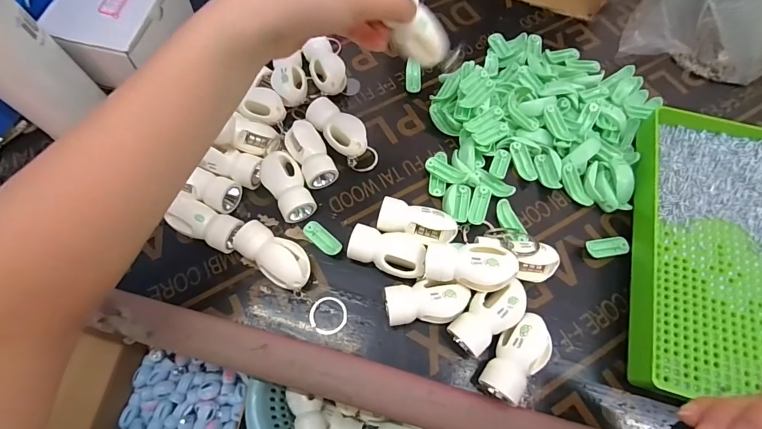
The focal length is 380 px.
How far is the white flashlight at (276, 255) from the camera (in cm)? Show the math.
Opposite edges: (241, 225), (307, 282)
Actual size ≈ 7.2 cm
Size in pixels = √((307 − 241)² + (282 − 225)²) = 87 px
Depth = focal length × actual size / size in pixels = 380 × 7.2 / 87 = 31.4 cm
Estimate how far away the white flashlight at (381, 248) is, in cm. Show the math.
Opposite edges: (347, 244), (425, 261)
Actual size ≈ 6.6 cm
Size in pixels = √((425 − 347)² + (261 − 244)²) = 80 px
Depth = focal length × actual size / size in pixels = 380 × 6.6 / 80 = 31.4 cm
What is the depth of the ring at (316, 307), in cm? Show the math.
Opposite edges: (308, 316), (347, 316)
Actual size ≈ 3.2 cm
Size in pixels = 347 − 308 = 39 px
Depth = focal length × actual size / size in pixels = 380 × 3.2 / 39 = 31.2 cm
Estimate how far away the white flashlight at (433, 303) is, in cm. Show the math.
Opposite edges: (385, 303), (470, 298)
Actual size ≈ 6.7 cm
Size in pixels = √((470 − 385)² + (303 − 298)²) = 85 px
Depth = focal length × actual size / size in pixels = 380 × 6.7 / 85 = 30.0 cm
